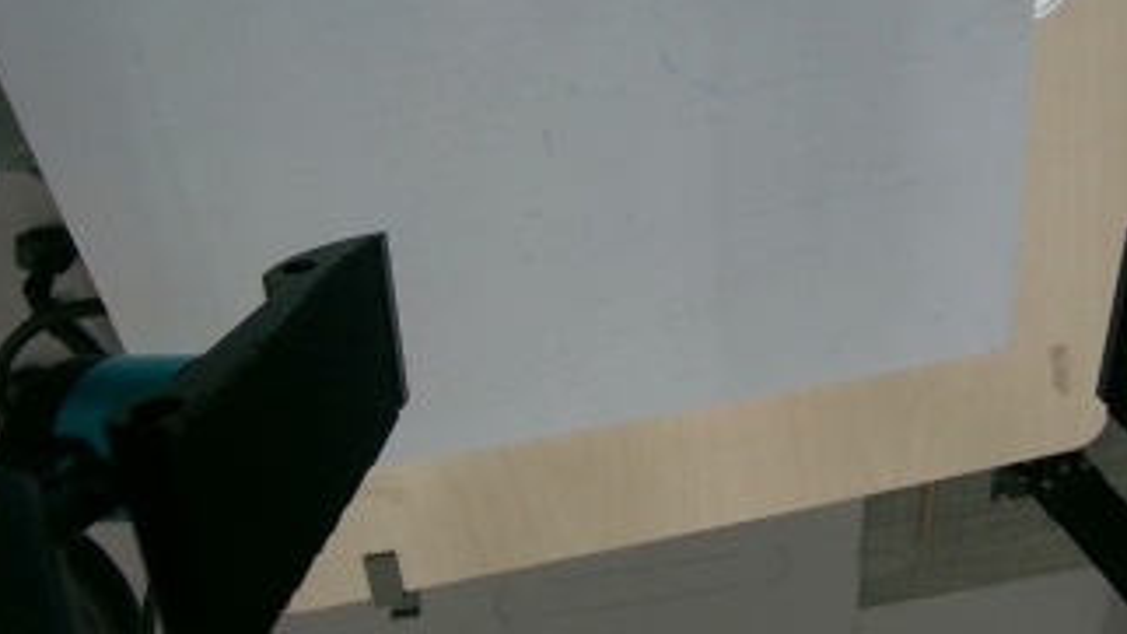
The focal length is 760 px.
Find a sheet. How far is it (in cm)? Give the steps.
Pixel: (628, 110)
Edge pixels: (26, 127), (1023, 127)
Size in the image = 1023 − 26 = 997 px
True size ≈ 50.5 cm
Distance = focal length × true size / size in the image = 760 × 50.5 / 997 = 38.5 cm
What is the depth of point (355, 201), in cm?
38.5
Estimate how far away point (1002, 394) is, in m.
0.521
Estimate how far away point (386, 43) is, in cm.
36.0
